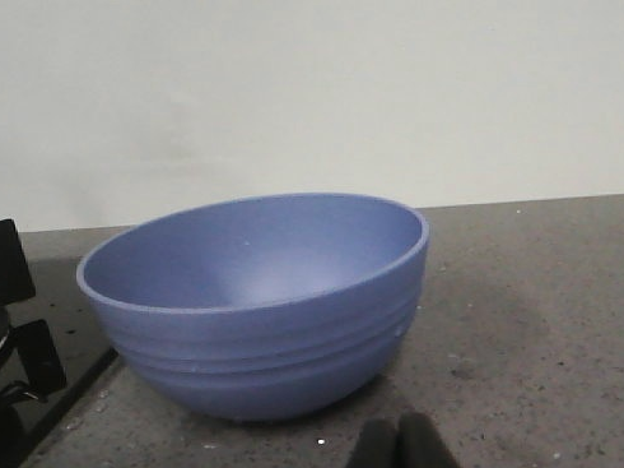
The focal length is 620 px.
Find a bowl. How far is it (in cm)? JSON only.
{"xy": [255, 309], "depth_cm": 20.4}
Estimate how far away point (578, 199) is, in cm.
54.2
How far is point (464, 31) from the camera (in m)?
0.520
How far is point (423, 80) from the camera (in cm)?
53.7
